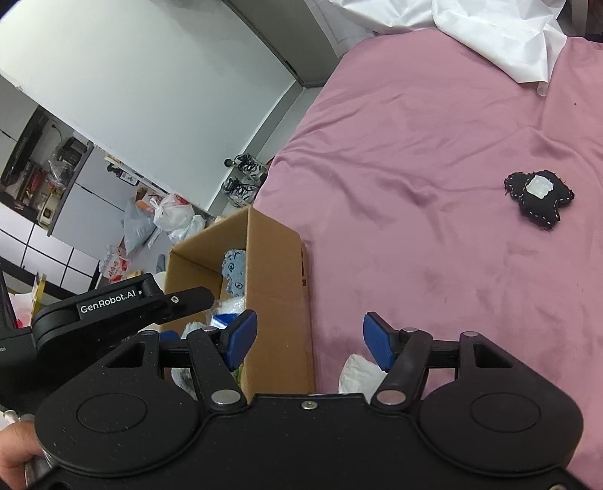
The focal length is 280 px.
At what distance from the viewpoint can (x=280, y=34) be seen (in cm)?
110.7

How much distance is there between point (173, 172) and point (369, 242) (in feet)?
3.805

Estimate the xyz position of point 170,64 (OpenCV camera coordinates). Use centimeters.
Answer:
(-61.9, -81.7, 94.7)

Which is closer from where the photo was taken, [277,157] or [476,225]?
[476,225]

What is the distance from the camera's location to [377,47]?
41.1cm

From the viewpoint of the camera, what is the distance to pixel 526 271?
6.78 inches

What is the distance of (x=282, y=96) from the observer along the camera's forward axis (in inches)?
54.84

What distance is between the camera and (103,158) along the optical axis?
171.5 cm

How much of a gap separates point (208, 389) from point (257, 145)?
1456mm

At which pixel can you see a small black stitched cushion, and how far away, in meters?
[539, 196], 0.169 meters

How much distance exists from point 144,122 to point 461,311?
4.234 feet

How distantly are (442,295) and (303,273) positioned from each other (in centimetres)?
14.6

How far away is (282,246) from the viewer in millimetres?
275

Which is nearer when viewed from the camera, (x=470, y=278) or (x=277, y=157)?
(x=470, y=278)

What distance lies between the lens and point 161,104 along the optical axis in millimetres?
999

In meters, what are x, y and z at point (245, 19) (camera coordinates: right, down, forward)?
(-0.325, -1.158, 1.054)

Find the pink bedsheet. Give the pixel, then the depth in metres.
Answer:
(415, 169), 0.275 metres

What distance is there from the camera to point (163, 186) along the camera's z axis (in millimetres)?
1164

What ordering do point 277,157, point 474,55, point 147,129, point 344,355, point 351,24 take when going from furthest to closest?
point 147,129 → point 351,24 → point 277,157 → point 474,55 → point 344,355
